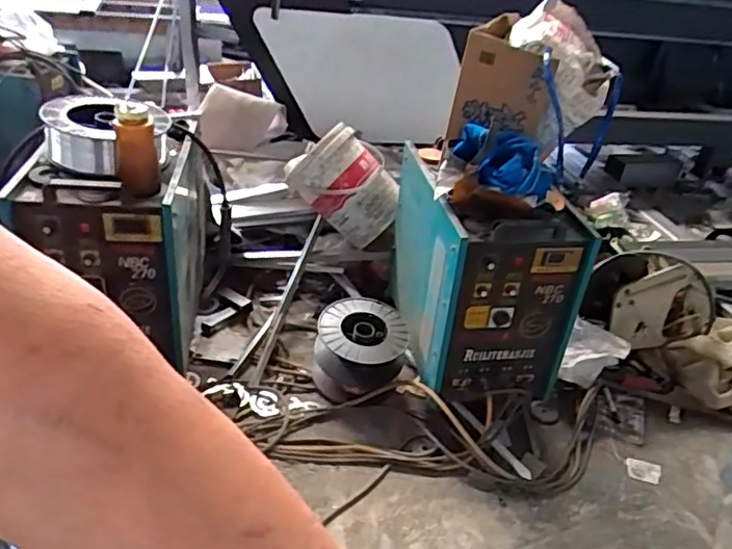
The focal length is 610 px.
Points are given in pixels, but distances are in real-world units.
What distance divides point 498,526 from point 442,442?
0.827 feet

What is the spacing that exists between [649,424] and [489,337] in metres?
0.609

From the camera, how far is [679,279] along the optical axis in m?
1.796

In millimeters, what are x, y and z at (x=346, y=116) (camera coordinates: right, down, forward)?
(-74, -623, 2416)

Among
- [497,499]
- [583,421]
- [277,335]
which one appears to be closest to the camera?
[497,499]

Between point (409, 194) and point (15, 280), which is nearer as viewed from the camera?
point (15, 280)

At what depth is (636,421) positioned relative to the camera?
1748 mm

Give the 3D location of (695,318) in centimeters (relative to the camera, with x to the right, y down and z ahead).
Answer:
(109.1, 14.6, 197.5)

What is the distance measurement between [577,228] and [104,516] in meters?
1.357

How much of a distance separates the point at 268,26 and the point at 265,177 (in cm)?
52.6

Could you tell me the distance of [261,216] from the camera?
85.63 inches

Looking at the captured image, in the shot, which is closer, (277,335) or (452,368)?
(452,368)

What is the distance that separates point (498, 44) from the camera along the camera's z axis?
134.3 centimetres

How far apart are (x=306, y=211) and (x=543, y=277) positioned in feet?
3.155

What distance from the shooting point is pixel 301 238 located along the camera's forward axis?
7.338 feet

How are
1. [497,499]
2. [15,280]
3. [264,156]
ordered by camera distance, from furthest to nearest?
[264,156] → [497,499] → [15,280]

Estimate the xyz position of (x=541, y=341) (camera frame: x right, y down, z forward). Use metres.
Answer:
(0.457, 0.175, 1.569)

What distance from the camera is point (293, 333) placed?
6.413 ft

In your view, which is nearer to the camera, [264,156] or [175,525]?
[175,525]

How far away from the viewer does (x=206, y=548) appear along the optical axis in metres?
0.236

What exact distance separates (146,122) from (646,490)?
1519 mm

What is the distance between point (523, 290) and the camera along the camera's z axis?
148.6 centimetres

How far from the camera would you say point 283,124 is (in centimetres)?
246.7
